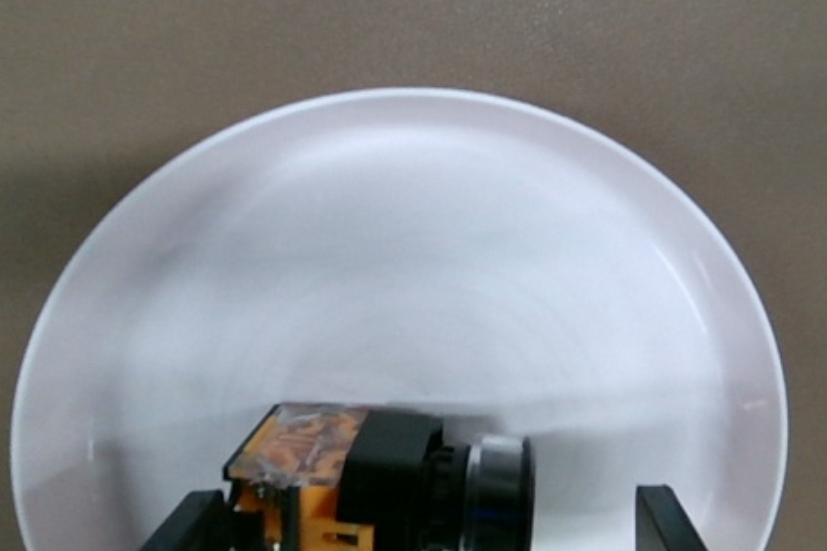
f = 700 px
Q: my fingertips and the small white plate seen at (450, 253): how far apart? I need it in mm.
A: 59 mm
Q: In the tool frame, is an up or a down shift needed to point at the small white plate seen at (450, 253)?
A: up
